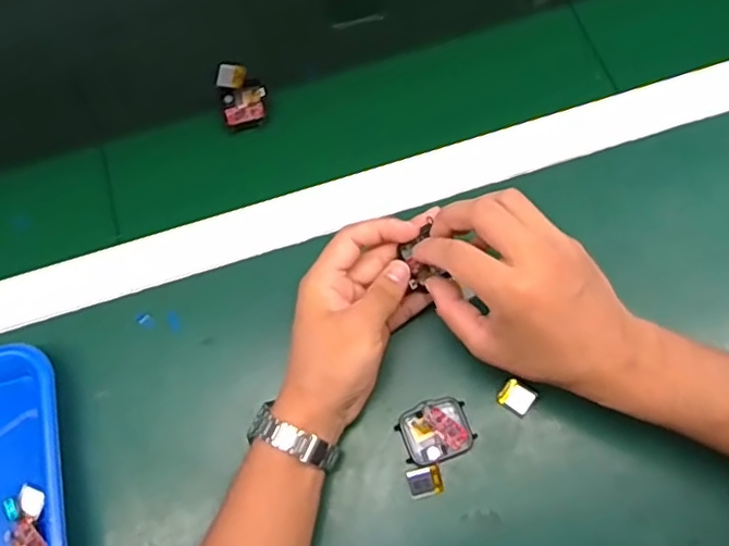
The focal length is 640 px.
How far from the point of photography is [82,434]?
0.430m

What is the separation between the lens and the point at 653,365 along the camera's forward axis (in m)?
0.356

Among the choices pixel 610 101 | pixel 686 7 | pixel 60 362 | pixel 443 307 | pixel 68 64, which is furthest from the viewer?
pixel 686 7

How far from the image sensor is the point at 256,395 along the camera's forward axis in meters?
0.460

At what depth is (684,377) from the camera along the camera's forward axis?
354 millimetres

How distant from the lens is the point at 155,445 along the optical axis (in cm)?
43.7

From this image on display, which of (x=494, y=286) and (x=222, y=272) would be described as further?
(x=222, y=272)

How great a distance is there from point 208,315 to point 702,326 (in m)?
0.350

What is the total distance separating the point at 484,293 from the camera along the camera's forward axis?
1.144 ft

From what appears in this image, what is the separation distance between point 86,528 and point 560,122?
45.0cm

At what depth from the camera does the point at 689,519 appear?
399 millimetres

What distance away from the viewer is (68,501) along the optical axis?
411mm

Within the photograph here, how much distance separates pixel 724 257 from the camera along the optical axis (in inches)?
17.93

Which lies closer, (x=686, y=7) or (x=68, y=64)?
(x=68, y=64)

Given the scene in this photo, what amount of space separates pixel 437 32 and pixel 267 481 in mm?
1107

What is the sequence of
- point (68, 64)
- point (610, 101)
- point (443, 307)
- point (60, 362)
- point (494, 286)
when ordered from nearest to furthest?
point (494, 286)
point (443, 307)
point (60, 362)
point (610, 101)
point (68, 64)

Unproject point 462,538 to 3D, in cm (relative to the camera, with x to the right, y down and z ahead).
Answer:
(6.3, 16.9, 40.5)

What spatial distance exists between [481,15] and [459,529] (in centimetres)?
106.9

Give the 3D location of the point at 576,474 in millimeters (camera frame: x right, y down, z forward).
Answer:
(137, 131, 414)

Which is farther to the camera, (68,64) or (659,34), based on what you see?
(659,34)

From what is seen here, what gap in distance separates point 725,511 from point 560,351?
0.530 ft

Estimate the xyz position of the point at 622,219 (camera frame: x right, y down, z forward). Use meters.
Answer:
(0.191, -0.040, 0.475)

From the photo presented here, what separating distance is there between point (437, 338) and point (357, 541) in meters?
0.144
